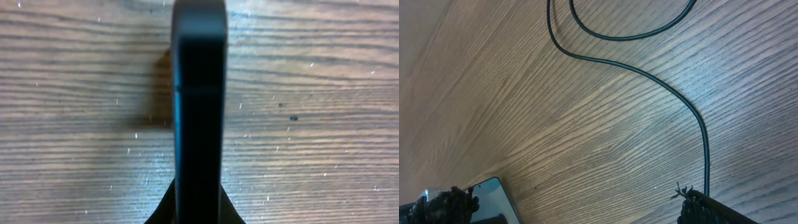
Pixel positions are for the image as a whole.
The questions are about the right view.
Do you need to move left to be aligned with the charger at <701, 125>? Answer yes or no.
No.
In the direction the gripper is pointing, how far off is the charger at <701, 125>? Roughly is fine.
5 inches.
